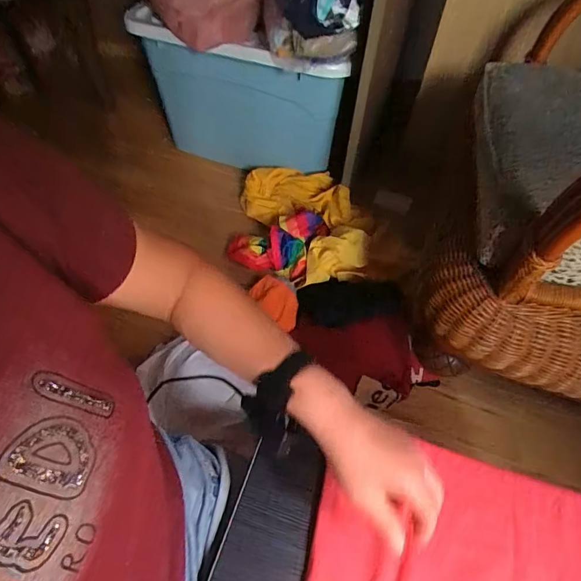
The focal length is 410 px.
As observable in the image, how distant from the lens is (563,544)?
16.63 inches

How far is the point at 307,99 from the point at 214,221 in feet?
1.567

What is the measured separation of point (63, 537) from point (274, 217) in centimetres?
99.6

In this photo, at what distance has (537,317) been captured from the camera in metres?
0.615

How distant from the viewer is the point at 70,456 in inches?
8.84

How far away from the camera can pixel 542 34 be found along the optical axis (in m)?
1.006

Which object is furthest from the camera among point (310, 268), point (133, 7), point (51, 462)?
point (133, 7)

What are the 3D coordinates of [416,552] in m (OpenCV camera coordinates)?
(0.125, 0.261, 0.404)

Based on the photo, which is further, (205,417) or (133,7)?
(133,7)

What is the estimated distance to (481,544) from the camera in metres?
0.418

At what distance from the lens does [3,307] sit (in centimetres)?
22.1

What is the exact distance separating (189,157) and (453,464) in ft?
4.207

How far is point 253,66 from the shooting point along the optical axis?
1057mm

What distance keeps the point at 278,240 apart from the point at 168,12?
2.201 feet

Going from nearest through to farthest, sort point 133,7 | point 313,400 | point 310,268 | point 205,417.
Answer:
point 313,400 < point 205,417 < point 310,268 < point 133,7

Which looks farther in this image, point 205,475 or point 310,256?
point 310,256

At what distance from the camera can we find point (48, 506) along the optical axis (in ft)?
0.687

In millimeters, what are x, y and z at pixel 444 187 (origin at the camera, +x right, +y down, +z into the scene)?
(432, -289, 1140)

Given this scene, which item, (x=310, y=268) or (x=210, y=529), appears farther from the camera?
(x=310, y=268)

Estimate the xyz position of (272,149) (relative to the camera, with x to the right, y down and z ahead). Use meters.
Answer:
(-0.058, -0.457, 1.311)

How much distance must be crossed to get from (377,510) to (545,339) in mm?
410

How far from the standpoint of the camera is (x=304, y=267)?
100.3cm

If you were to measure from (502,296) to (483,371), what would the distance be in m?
0.361
